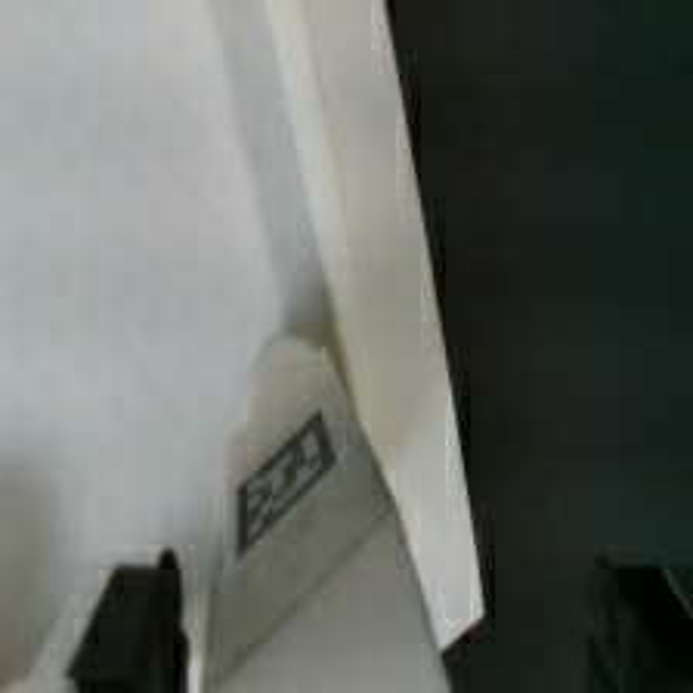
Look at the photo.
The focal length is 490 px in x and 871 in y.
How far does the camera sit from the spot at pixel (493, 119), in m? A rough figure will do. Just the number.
0.16
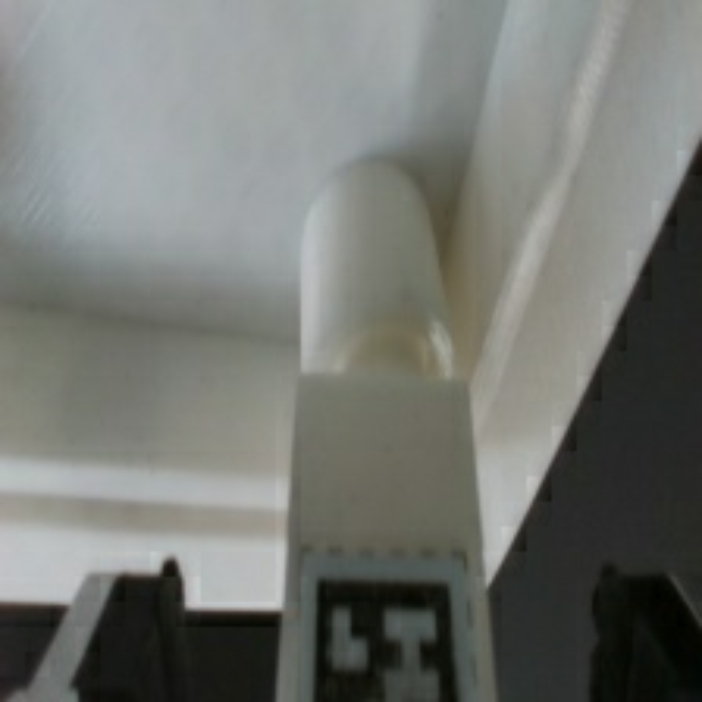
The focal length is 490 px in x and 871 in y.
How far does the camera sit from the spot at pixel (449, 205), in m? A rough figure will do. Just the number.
0.12
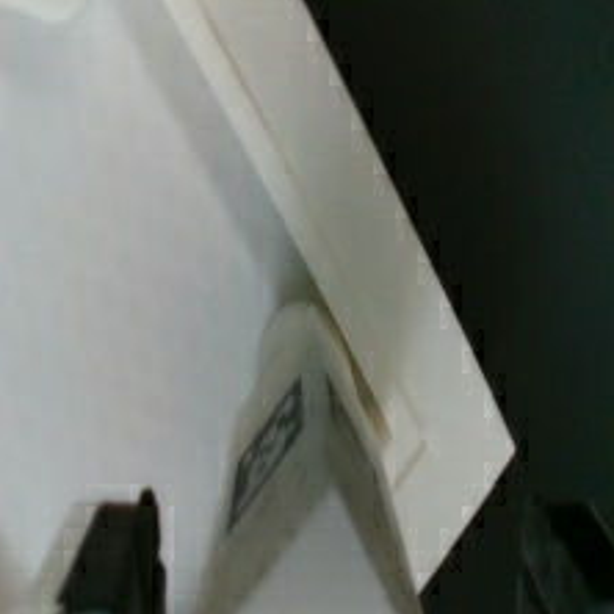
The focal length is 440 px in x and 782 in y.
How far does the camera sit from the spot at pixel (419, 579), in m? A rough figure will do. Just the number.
0.14
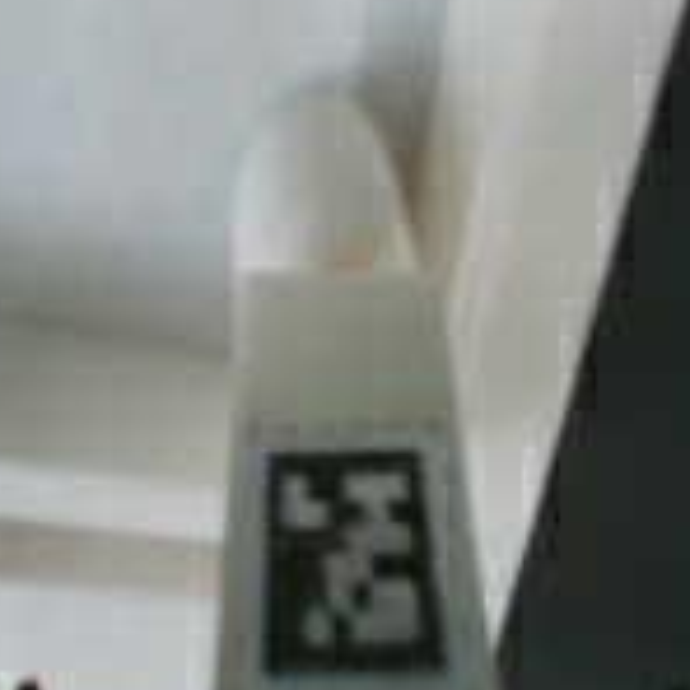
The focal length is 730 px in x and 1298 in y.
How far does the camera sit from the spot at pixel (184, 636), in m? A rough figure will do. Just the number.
0.14
